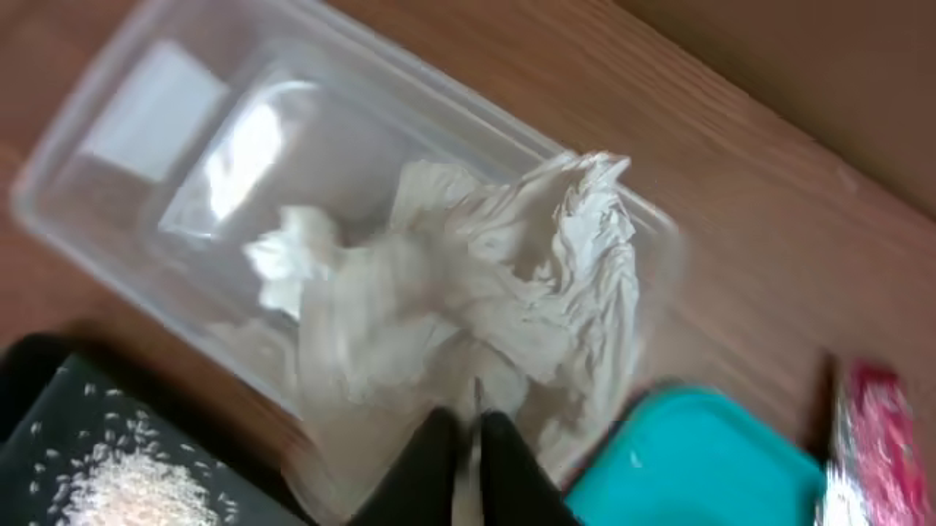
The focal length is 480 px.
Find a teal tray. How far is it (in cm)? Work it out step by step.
Location: (696, 468)
Opposite edges: (598, 456), (808, 456)
Apparent size = 808 - 598 = 210 px
Physical size ≈ 13.7 cm
Distance = focal length * physical size / apparent size = 480 * 13.7 / 210 = 31.3 cm
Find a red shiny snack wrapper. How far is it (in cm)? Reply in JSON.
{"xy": [875, 472], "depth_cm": 30.8}
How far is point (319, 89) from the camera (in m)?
0.36
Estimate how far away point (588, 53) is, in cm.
36.5
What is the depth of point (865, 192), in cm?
34.7
